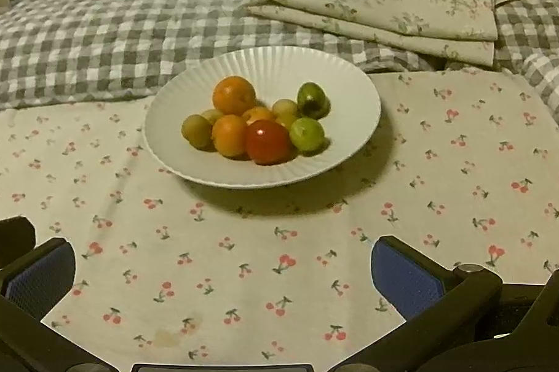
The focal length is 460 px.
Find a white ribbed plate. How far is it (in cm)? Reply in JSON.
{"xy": [276, 70], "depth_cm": 47.6}
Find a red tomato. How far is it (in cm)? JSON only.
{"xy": [269, 145], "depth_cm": 37.2}
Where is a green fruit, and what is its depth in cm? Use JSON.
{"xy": [307, 134], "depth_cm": 36.4}
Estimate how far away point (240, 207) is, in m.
0.370
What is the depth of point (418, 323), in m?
0.068
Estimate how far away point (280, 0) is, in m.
0.506
